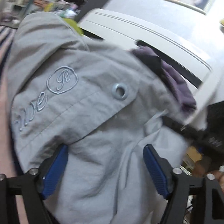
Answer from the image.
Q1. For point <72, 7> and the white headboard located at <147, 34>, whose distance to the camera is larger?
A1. Point <72, 7>.

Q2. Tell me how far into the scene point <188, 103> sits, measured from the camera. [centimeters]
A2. ~54.0 centimeters.

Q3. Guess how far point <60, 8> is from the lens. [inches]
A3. ~57.0 inches.

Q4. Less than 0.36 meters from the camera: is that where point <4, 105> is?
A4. Yes.

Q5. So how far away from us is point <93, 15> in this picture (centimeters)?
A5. ~113.0 centimeters.

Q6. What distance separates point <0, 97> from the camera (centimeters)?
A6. ~21.4 centimeters.

